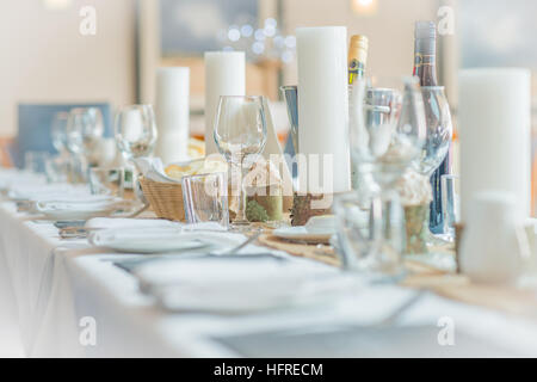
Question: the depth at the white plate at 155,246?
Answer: 150.2 centimeters

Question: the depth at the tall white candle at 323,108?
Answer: 170.0 centimeters

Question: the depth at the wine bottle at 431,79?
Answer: 168.6 centimeters

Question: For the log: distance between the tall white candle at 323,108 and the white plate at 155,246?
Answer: 36.0 centimeters

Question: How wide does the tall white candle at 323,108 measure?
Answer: 7.2 centimeters

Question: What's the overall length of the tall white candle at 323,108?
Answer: 24.3 centimeters

